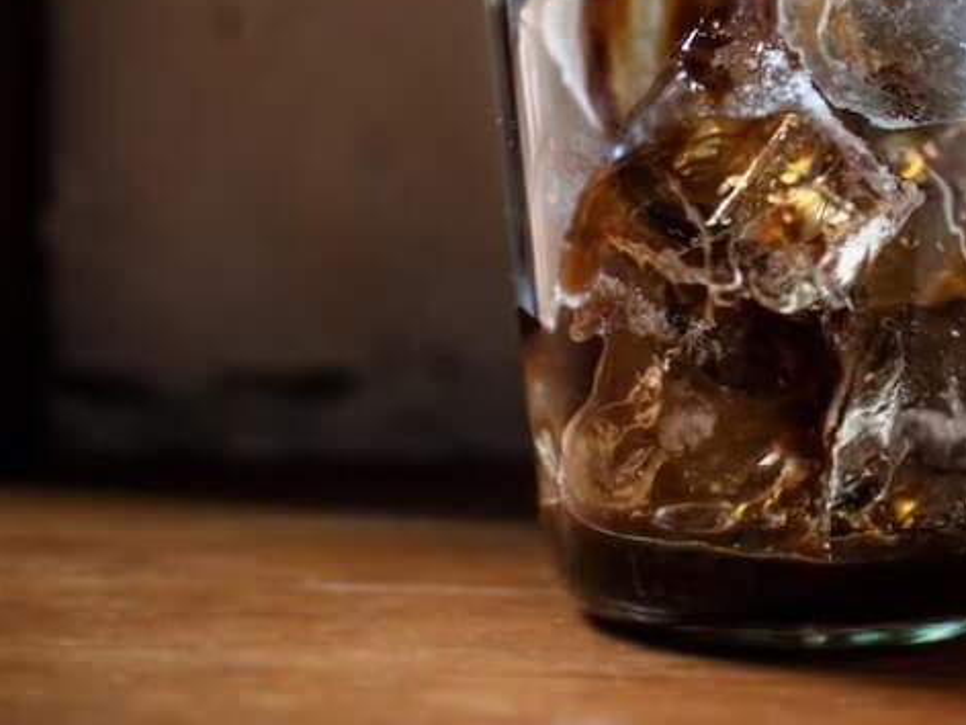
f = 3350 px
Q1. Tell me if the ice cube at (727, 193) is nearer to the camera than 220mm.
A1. nope

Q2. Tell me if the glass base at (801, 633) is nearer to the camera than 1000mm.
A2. yep

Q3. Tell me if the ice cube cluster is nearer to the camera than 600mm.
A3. yep

